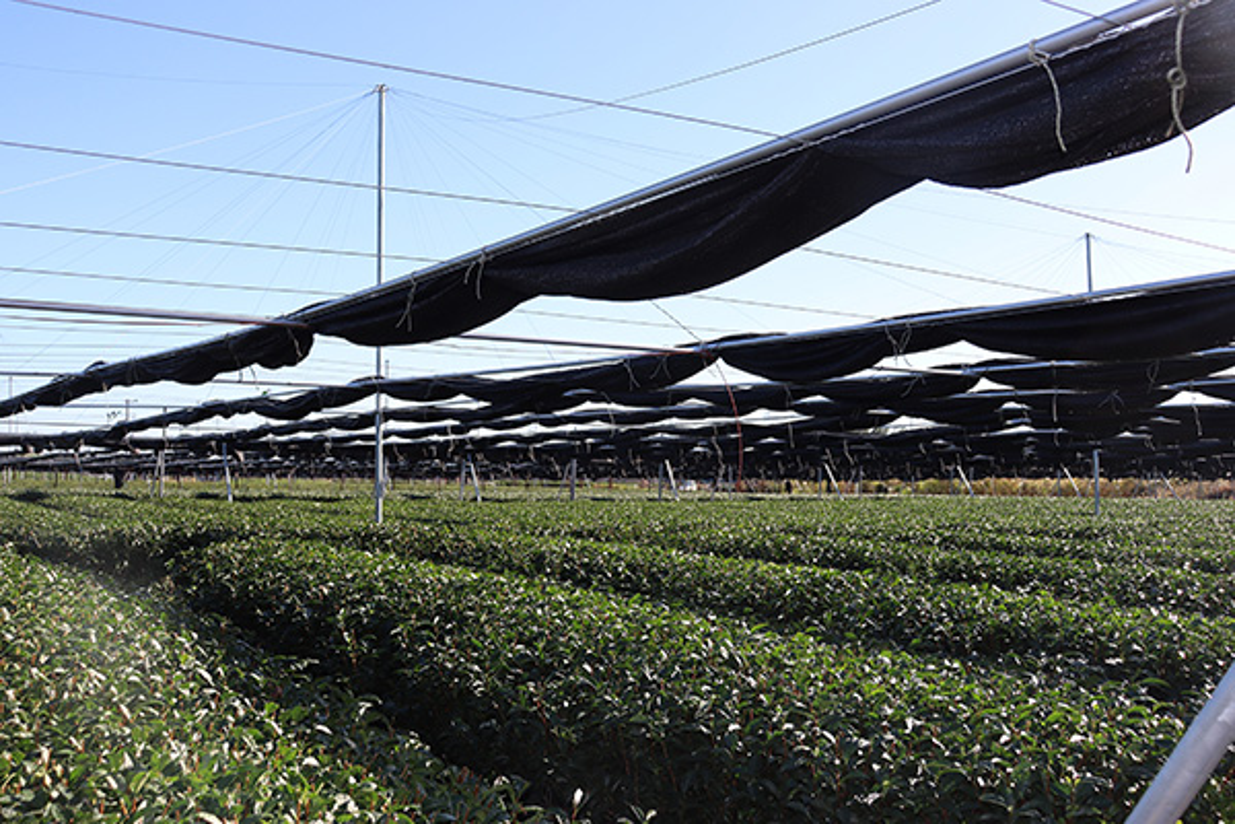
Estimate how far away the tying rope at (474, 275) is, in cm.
532.4
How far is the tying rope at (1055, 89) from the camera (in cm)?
266.0
